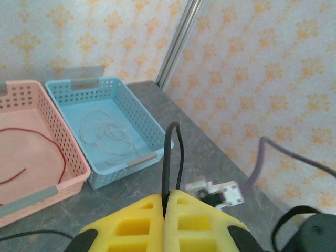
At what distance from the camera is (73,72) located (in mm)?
592

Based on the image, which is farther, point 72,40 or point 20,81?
point 72,40

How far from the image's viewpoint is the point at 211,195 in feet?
0.68

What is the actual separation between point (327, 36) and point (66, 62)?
663 millimetres

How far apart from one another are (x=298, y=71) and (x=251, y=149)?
11.07 inches

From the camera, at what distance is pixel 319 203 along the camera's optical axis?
60.0cm

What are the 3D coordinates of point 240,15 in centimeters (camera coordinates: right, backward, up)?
(22.5, -61.3, 33.2)

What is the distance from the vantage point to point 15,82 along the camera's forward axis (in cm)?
46.2

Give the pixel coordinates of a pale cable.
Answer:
(105, 131)

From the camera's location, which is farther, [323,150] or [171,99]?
[171,99]

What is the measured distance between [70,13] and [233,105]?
0.55 metres

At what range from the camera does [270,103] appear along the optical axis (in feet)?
2.04

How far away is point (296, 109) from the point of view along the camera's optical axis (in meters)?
0.58

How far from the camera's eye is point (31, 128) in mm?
487

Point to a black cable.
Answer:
[169, 157]

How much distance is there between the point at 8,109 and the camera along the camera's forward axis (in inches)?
19.22

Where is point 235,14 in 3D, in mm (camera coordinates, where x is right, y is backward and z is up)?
(213, -623, 341)

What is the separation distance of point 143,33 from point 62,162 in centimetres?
45.8

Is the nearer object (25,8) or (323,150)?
(25,8)
